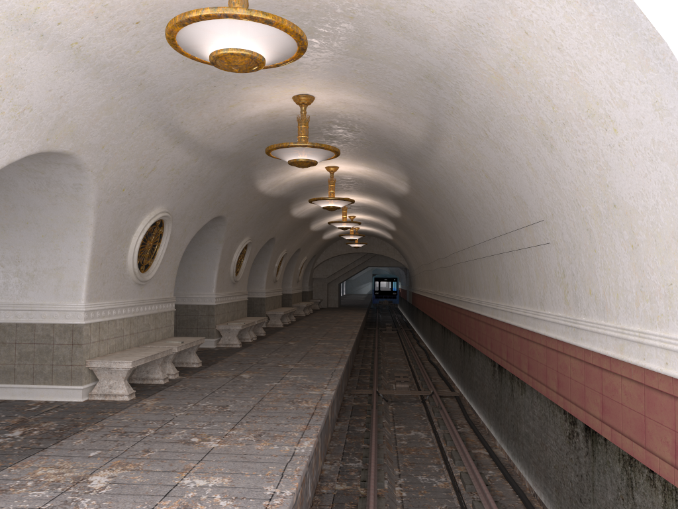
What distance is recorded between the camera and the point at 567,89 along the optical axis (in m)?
4.03

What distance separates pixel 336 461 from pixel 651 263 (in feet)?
18.9

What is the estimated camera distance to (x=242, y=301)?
635 inches

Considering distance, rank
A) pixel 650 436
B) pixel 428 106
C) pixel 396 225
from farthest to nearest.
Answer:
1. pixel 396 225
2. pixel 428 106
3. pixel 650 436

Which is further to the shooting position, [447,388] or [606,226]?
[447,388]

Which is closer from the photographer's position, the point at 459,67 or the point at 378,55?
the point at 459,67

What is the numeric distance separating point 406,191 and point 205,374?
19.6 feet

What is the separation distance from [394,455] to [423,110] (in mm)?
5257

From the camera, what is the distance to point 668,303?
3.70 meters

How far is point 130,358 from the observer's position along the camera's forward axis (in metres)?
7.68

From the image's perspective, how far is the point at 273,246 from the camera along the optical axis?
1888 cm

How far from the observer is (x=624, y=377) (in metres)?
4.42

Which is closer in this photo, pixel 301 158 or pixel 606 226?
pixel 606 226

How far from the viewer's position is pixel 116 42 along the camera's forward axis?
17.1 ft

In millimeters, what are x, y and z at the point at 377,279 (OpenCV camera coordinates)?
(3173, 2034, 48103)

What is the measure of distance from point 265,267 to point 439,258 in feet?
20.5

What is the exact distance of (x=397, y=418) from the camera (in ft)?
37.9

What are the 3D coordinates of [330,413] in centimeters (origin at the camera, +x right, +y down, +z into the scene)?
(-11, 203, 753)

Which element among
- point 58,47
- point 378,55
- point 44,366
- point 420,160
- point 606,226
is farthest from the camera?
point 420,160

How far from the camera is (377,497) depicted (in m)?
6.72

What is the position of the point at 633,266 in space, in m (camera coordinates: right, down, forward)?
(2.08, 0.08, 4.13)

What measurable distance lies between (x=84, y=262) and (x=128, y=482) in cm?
377

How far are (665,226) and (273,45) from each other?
2.82 meters
